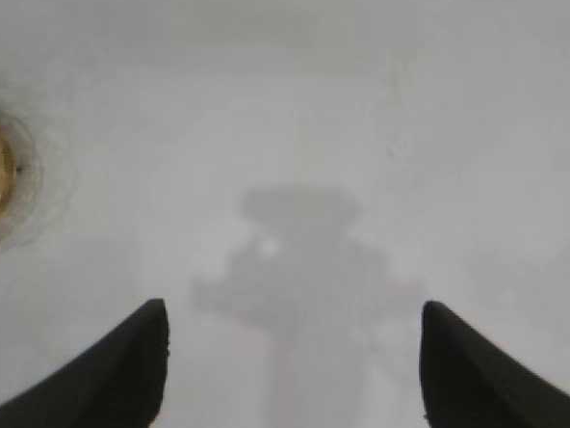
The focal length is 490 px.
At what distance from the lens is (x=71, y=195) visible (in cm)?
38.2

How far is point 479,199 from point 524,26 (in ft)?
0.46

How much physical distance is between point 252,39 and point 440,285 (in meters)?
0.24

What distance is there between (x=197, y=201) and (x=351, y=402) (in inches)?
7.46

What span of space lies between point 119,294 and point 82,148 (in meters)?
0.12

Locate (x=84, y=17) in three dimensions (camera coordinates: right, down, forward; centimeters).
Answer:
(-15.5, -15.2, 38.7)

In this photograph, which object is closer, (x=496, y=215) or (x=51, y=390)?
(x=51, y=390)

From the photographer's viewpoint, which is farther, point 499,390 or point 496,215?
point 496,215

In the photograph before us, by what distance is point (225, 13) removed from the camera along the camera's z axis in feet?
1.27

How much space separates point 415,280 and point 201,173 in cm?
18.2

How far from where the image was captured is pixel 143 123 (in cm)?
38.4

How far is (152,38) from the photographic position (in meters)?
0.39

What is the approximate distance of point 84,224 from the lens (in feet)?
1.25

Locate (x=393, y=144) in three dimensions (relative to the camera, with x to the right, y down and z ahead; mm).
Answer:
(84, -54, 380)

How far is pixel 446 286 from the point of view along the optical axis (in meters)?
0.37

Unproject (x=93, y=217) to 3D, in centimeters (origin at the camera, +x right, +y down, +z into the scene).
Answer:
(-14.5, 0.2, 38.1)

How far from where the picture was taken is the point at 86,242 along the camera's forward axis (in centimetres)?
38.0

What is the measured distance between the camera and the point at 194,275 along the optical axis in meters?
0.38

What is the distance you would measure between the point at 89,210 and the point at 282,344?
0.585 feet

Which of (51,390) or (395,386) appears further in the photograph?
(395,386)

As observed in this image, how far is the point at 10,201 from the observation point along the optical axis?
0.38m
